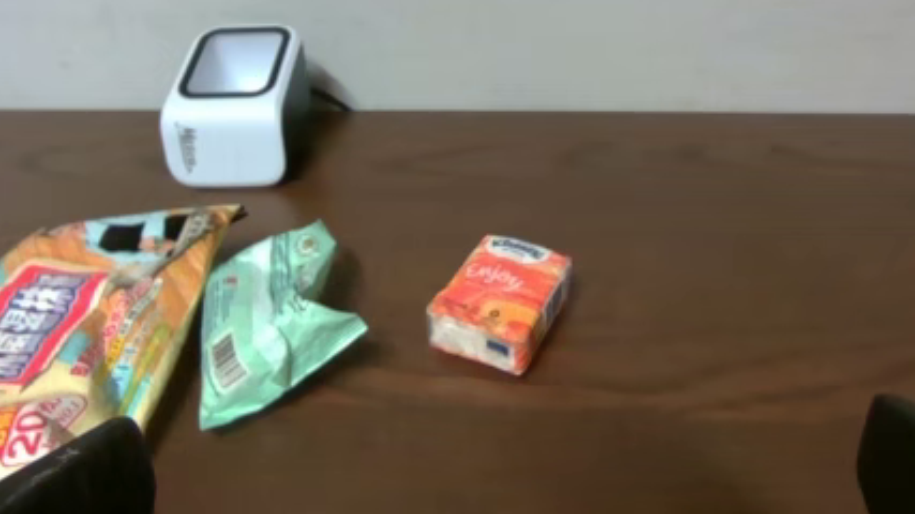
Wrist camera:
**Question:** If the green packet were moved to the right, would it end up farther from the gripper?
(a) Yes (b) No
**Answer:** (b)

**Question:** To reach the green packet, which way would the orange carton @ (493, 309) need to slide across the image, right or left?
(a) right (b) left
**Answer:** (b)

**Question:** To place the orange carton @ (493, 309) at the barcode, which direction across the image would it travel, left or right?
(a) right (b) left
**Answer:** (b)

